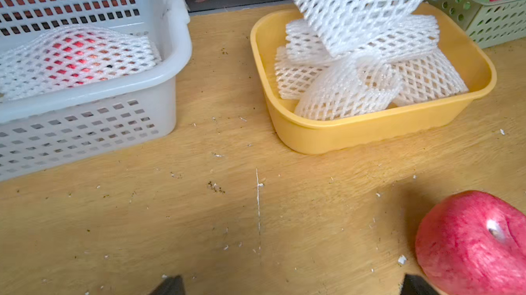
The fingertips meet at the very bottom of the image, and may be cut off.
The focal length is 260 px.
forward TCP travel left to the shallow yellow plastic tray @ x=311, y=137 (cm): 15.3
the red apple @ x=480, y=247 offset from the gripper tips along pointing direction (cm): 6.1
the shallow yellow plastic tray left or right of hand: right
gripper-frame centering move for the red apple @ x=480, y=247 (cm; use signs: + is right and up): [12.5, -4.8]
